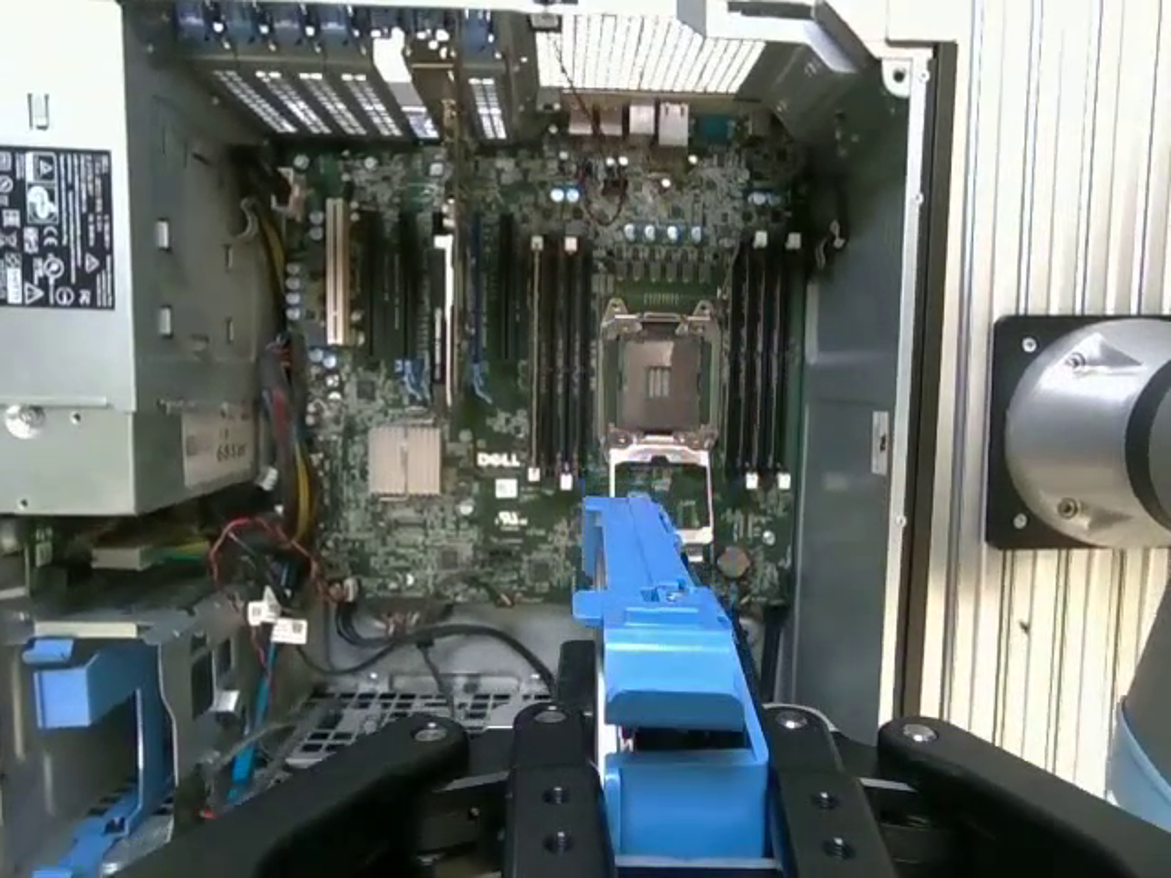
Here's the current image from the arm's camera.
The motherboard less wide than 200mm?
=> no
